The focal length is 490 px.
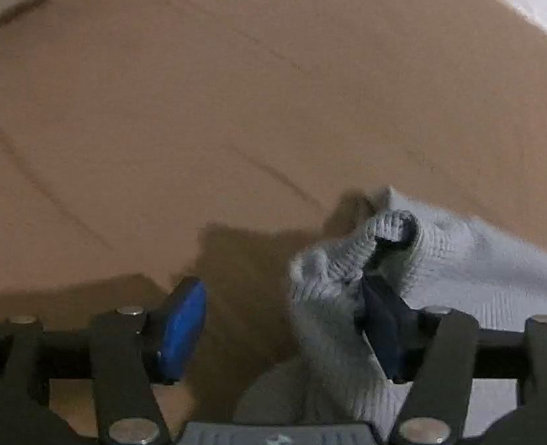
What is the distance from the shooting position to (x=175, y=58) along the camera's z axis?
265 millimetres

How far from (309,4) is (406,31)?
0.329ft

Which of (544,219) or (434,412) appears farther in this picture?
(544,219)

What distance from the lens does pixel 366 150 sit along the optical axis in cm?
27.6

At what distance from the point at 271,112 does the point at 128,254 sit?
12.3 centimetres

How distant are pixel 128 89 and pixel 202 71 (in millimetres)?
48

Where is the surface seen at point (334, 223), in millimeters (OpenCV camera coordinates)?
(29, 0, 232)

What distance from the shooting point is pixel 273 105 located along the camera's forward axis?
0.890 ft

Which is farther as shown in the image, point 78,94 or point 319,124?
point 319,124

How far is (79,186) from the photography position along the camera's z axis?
19.3cm

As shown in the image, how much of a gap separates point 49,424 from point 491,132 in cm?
36.5

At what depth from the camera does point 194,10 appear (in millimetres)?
303

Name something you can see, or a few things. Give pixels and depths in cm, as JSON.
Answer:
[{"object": "brown counter", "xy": [270, 81], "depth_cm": 28.3}]

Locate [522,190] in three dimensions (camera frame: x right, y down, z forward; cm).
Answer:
(17.6, -2.0, 31.9)

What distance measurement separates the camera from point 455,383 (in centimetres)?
7.5

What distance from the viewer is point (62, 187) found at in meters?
0.189

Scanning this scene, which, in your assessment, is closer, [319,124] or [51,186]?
[51,186]

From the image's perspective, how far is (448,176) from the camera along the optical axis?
0.956ft
